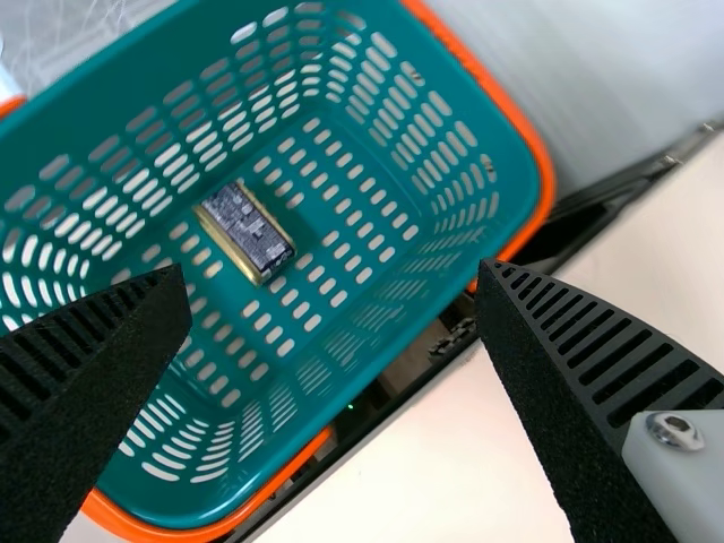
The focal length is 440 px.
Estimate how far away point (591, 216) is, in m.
0.351
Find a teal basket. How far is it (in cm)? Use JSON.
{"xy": [393, 170], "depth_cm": 48.7}
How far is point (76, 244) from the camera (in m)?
0.376
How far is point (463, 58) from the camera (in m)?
0.327
